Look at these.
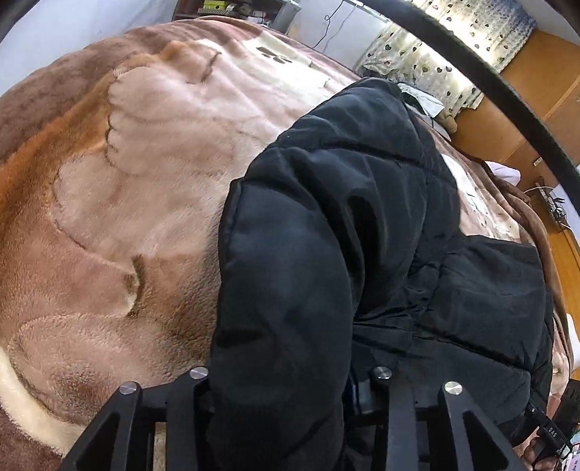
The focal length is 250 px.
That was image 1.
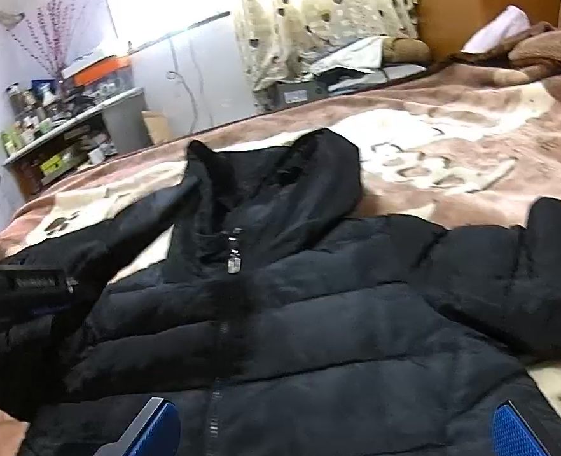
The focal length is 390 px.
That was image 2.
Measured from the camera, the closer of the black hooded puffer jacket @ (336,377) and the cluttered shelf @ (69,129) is the black hooded puffer jacket.
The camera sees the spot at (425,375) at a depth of twenty-four centimetres.
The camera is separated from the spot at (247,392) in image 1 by six centimetres.
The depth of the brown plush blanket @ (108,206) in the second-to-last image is sixteen centimetres.
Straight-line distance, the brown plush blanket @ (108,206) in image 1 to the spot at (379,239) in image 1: twenty-one centimetres.
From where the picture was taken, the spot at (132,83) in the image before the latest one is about twenty-two centimetres away.
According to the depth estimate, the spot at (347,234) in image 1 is twelve centimetres from the camera.
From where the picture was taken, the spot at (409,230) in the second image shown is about thirty-eight centimetres away.
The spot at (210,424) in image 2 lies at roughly twenty-six centimetres from the camera.
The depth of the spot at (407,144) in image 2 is sixty-eight centimetres.
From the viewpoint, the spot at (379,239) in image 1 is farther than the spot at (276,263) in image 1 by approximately five centimetres.
